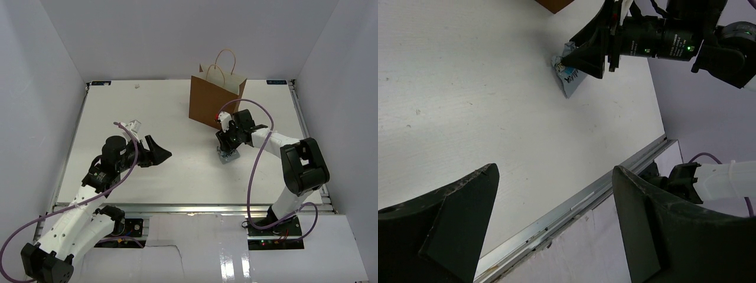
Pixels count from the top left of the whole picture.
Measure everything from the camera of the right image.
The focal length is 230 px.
(1) How much does the wrist need to advance for the fingertips to be even with the packet seen at (568, 78)? Tell me briefly.
Solution: 29.3 centimeters in the pointing direction.
(2) Give the horizontal offset in the image from the fingertips to the packet seen at (568, 78). Tell me briefly.
Solution: 1.4 centimeters right.
